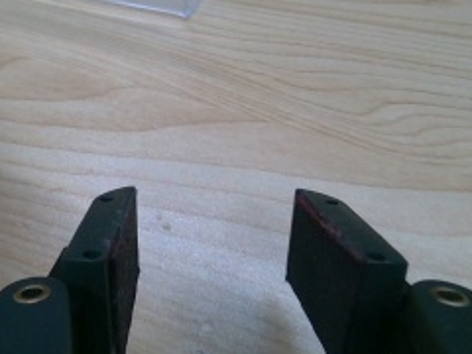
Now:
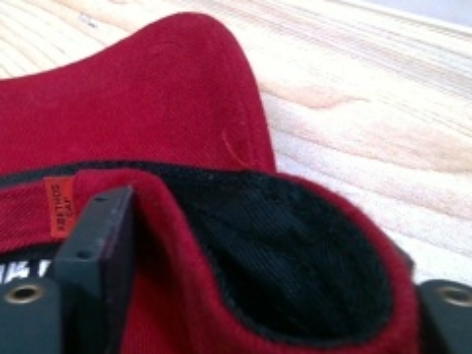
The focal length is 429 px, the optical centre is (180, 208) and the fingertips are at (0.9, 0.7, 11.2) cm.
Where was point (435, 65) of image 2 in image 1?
[80, 26]
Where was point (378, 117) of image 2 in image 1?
[34, 68]
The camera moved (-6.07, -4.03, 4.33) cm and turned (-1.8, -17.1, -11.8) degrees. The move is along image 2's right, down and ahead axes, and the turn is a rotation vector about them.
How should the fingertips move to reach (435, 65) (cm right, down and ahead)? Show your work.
Same point in image 1: (80, 26)
Lens distortion: small
Corrected for the turn = (80, 26) rotated by (1.8, 17.1, 11.8) degrees = (249, 9)
Parallax in x = 249 − 435 = -186 px
Pixels from centre = 249 − 180 = 69 px
Depth = (focal length × move right − pixels from centre × move ahead) / parallax = (429 × (-6.07) − 69 × 4.33) / (-186) = (-2604.03 − 298.77) / (-186) = -2902.8 / (-186) = 15.6 cm
Right of the camera = (x − centre x) × depth / focal length = (435 − 180) × 15.6 / 429 = 9.3 cm
Down from the camera = (y − centre y) × depth / focal length = (65 − 208) × 15.6 / 429 = -5.2 cm
Offset = (right, down, depth) − fingertips = (9.3, -5.2, 15.6) − (0.9, 0.7, 11.2) = (8.4, -5.9, 4.4) cm
Is that point where the fingertips would close? no
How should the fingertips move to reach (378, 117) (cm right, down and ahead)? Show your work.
Same point in image 1: (34, 68)
Lens distortion: small
Corrected for the turn = (34, 68) rotated by (1.8, 17.1, 11.8) degrees = (197, 46)
Parallax in x = 197 − 378 = -181 px
Pixels from centre = 197 − 180 = 17 px
Depth = (focal length × move right − pixels from centre × move ahead) / parallax = (429 × (-6.07) − 17 × 4.33) / (-181) = (-2604.03 − 73.61) / (-181) = -2677.64 / (-181) = 14.8 cm
Right of the camera = (x − centre x) × depth / focal length = (378 − 180) × 14.8 / 429 = 6.8 cm
Down from the camera = (y − centre y) × depth / focal length = (117 − 208) × 14.8 / 429 = -3.1 cm
Offset = (right, down, depth) − fingertips = (6.8, -3.1, 14.8) − (0.9, 0.7, 11.2) = (5.9, -3.8, 3.6) cm
Is that point where the fingertips would close? no
